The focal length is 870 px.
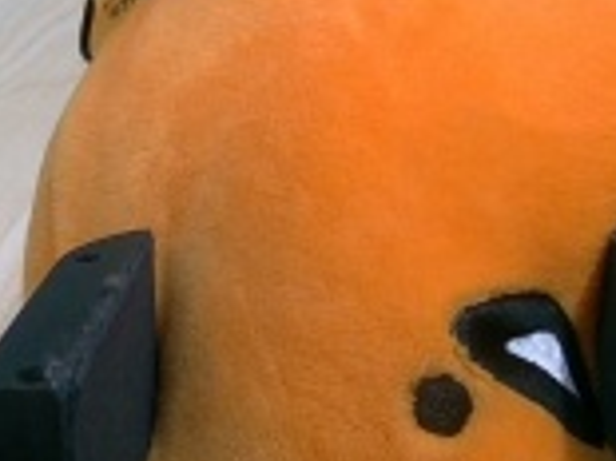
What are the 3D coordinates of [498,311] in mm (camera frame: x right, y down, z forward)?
(20, 9, 90)

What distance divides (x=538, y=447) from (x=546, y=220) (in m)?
0.024

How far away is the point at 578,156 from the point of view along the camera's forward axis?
3.74 inches

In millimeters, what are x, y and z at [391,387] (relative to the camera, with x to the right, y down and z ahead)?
(8, 16, 87)

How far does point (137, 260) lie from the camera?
0.088m

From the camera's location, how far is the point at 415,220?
0.091 meters

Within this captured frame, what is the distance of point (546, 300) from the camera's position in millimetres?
92

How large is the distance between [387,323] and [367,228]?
0.010 meters

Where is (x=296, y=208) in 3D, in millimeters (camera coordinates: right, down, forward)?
(-1, -2, 91)

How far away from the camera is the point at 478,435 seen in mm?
87

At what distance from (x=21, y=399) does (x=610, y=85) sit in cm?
7.0

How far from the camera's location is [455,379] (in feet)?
0.289

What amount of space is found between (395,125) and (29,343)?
44mm

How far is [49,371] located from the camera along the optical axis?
0.221 feet

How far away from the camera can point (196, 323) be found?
92 mm

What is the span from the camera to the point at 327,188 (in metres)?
0.091

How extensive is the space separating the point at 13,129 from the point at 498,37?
0.511 feet

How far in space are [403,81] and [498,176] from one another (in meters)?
0.015
